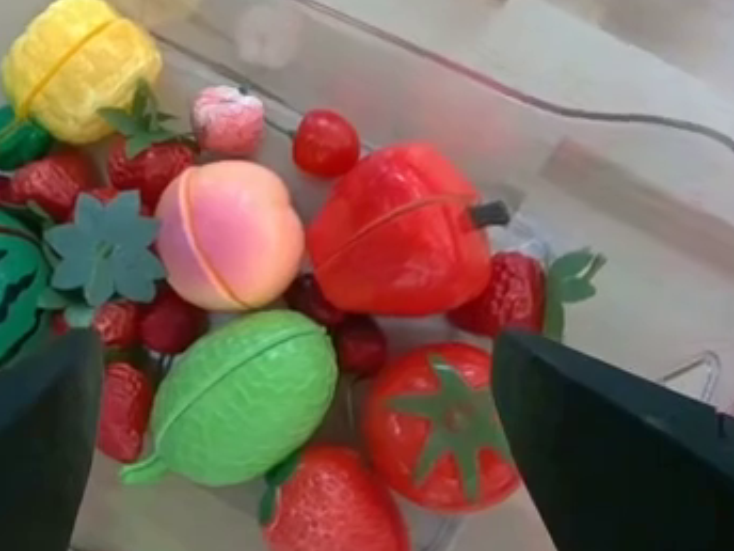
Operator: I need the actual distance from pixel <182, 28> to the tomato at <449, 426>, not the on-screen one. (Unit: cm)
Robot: It comes to 18.7 centimeters.
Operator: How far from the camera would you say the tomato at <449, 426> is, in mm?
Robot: 222 millimeters, roughly.
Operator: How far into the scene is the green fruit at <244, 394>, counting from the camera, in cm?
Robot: That's 22.4 centimeters.
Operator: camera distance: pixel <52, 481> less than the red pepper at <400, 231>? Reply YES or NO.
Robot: YES
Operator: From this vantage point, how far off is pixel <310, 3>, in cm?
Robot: Looks like 28.0 centimeters.
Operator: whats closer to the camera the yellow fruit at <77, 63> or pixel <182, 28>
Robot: the yellow fruit at <77, 63>
